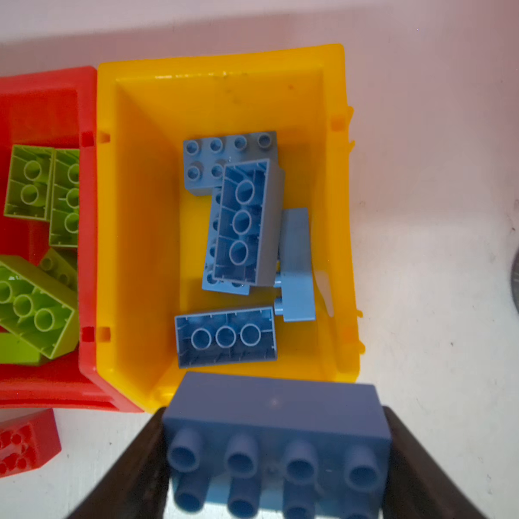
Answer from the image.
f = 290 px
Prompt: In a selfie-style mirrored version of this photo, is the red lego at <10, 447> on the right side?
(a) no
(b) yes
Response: (b) yes

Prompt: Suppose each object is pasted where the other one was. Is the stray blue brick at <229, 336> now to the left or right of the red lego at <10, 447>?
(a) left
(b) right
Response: (a) left

